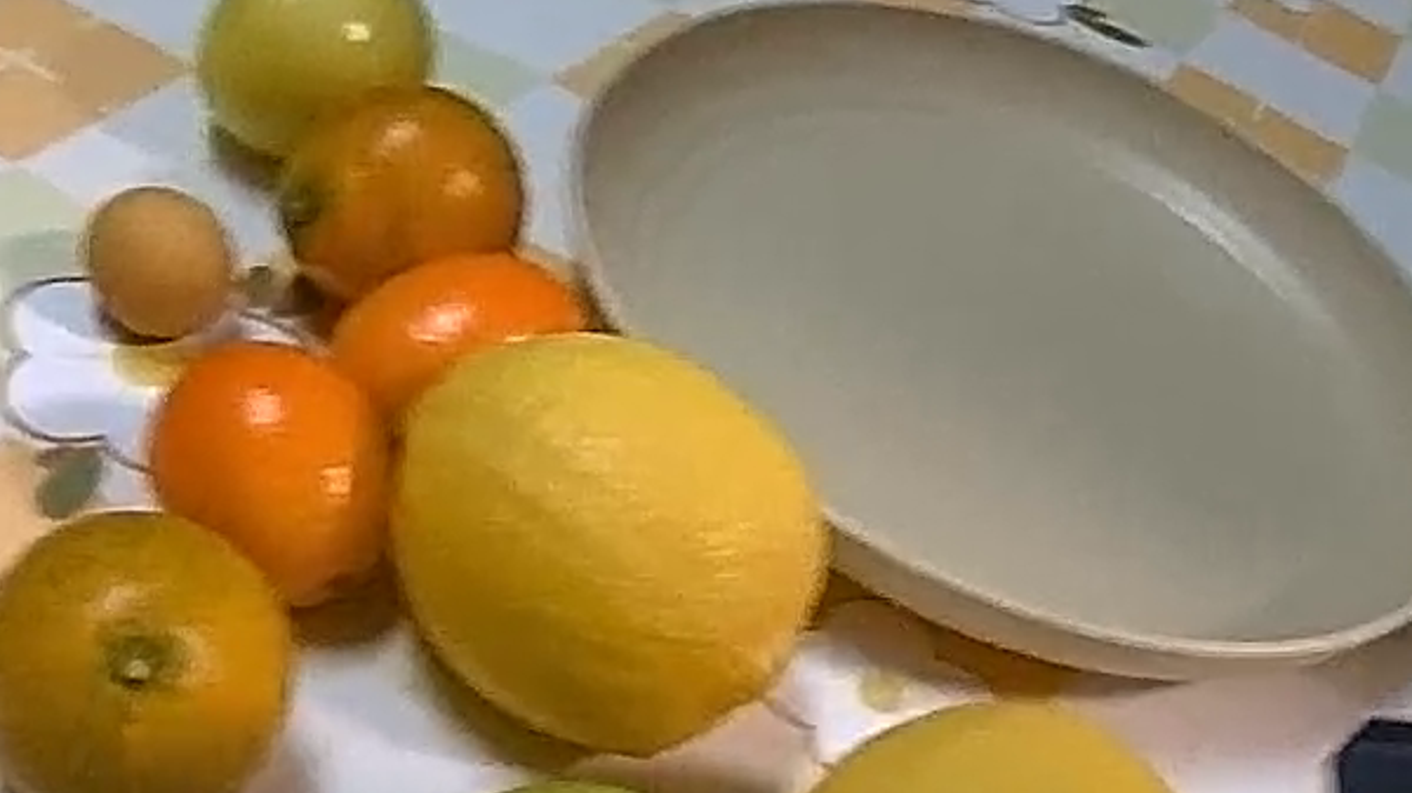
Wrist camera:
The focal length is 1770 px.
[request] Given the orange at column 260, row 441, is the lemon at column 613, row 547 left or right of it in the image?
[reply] Right.
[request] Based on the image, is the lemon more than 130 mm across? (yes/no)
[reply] No.
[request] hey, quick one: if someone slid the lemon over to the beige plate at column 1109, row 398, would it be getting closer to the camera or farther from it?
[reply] Farther.
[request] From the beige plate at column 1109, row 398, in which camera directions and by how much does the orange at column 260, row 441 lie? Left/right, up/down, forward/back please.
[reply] 156 mm left, 12 mm down and 83 mm back.
